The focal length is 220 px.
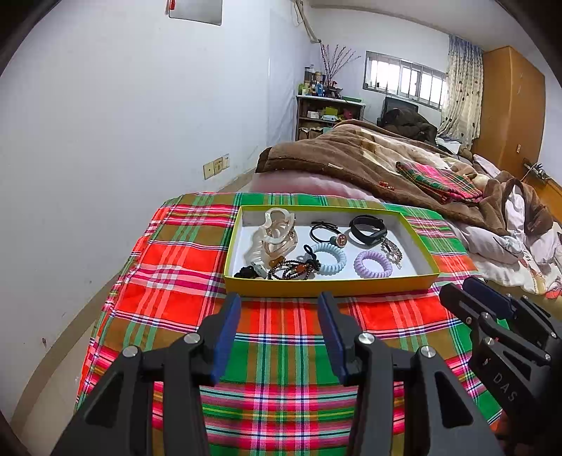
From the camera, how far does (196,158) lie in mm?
1060

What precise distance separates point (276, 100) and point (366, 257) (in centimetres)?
184.0

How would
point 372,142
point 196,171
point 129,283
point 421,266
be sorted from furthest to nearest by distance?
point 196,171 > point 372,142 > point 421,266 > point 129,283

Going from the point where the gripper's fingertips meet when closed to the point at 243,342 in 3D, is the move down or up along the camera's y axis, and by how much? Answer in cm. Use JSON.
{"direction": "down", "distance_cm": 6.5}

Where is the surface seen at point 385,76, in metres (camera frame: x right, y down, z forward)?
(1.277, -1.957, 1.763)

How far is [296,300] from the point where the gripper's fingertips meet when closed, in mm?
117

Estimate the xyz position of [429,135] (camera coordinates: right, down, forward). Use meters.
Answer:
(1.657, -1.156, 1.715)

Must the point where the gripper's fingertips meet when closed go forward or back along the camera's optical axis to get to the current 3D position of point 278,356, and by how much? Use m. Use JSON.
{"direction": "forward", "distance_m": 0.056}

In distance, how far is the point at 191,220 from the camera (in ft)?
1.164

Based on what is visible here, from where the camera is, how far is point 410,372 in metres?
0.061

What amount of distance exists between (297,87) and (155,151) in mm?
1838

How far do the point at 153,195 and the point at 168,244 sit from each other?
0.738 metres

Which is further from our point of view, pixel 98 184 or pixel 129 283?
pixel 98 184

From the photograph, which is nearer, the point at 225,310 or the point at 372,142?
the point at 225,310

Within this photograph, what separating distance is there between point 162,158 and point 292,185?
2.265 feet

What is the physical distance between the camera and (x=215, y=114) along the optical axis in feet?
3.459

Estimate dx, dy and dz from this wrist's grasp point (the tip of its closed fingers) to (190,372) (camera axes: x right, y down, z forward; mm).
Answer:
(-29, 9, -72)

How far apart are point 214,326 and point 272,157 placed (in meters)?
0.568

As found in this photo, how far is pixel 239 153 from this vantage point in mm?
1419

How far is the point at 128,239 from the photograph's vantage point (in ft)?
2.627

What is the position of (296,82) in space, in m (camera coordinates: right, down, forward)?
(0.199, -1.683, 1.838)

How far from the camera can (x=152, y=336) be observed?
0.609 feet

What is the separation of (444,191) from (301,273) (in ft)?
2.058

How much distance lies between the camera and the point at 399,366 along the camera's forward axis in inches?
2.47

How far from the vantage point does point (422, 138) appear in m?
1.721

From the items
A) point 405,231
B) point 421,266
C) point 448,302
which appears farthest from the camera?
point 405,231

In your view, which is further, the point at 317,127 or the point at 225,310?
the point at 317,127
